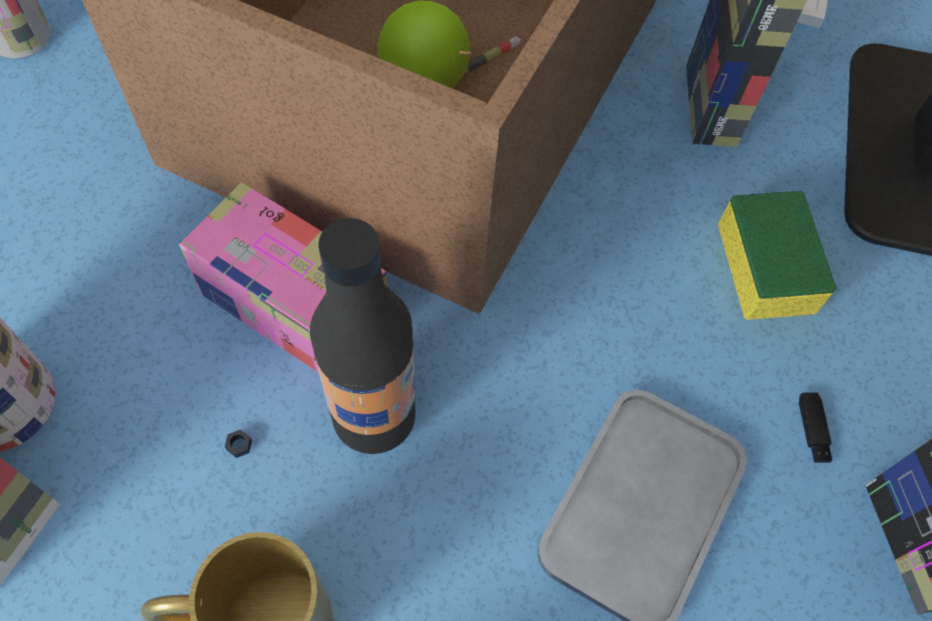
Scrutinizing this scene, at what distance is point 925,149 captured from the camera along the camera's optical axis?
74.6 cm

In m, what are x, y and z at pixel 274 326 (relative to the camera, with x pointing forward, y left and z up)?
(0.640, 0.136, -0.011)

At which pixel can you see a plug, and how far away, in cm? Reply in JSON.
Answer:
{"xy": [815, 427], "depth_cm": 64.9}

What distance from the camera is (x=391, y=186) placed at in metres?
0.60

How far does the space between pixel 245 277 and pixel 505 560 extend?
0.851 ft

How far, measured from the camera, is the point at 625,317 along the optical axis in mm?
695

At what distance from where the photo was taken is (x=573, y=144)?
760 millimetres

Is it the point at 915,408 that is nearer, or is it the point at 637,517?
the point at 637,517

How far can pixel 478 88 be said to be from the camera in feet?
2.60

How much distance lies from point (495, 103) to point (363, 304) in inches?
5.40

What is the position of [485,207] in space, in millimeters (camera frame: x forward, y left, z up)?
(566, -13, 65)

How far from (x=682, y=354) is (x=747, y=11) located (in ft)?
0.83

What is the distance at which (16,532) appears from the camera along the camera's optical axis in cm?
57.6

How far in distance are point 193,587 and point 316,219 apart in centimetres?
29.6

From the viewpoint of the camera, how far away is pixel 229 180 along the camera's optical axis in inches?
27.76

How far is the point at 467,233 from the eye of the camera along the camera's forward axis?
0.60 meters

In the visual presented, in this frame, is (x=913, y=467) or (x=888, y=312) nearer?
(x=913, y=467)

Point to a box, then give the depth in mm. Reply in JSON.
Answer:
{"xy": [260, 268], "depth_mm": 618}

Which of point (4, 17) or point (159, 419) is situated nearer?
point (159, 419)
